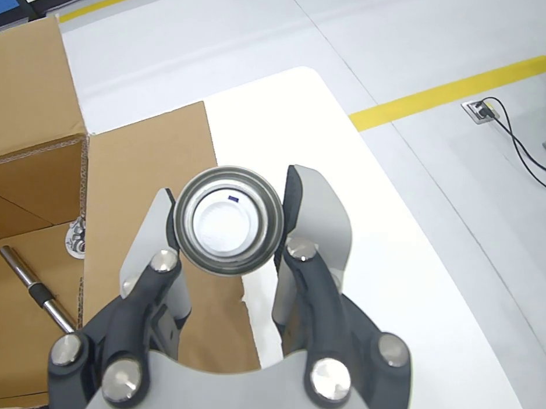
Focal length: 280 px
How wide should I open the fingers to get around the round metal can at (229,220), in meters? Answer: 0.039
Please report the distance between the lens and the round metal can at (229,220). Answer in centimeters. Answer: 9.8
